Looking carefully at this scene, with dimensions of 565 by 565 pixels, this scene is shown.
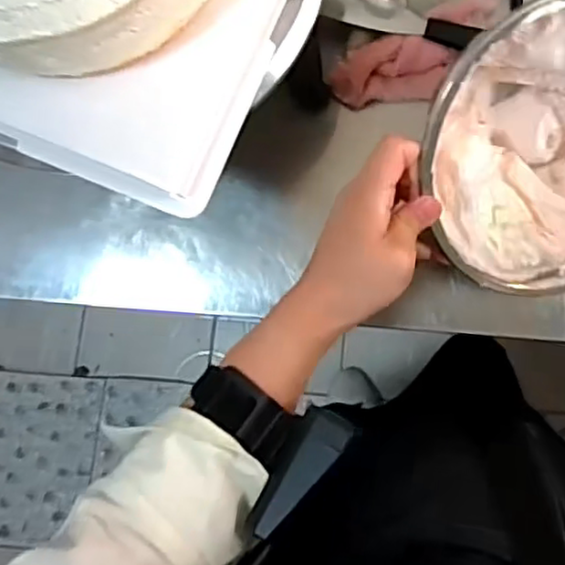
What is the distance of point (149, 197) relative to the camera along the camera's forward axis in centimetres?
40.1

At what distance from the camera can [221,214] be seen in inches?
21.14

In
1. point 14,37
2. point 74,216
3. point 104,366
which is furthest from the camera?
point 104,366

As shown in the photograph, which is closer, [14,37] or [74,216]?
[14,37]

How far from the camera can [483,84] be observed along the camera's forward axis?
442mm

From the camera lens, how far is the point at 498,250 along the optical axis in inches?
17.35

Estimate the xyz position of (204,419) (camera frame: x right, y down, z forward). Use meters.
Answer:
(-0.037, 0.068, 0.372)

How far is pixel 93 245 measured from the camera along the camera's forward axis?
554mm

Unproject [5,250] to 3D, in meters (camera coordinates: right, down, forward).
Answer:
(-0.215, -0.031, 0.569)

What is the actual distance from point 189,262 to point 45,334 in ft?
2.950

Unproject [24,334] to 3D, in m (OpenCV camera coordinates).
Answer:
(-0.470, 0.082, 1.364)

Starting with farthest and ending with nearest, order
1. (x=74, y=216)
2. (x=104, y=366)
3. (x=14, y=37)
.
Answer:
1. (x=104, y=366)
2. (x=74, y=216)
3. (x=14, y=37)

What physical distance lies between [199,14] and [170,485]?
0.261 m

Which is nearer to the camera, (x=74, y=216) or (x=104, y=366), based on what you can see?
(x=74, y=216)

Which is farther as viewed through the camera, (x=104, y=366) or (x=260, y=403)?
(x=104, y=366)

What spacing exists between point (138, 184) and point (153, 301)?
16.2cm

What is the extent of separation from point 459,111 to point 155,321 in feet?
3.264

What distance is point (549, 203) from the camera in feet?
1.452

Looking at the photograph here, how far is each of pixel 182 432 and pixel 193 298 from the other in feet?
0.613

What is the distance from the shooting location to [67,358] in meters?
1.359

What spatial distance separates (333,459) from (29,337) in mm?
1109

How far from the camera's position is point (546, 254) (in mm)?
438

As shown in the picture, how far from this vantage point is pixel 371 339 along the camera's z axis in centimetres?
127.7
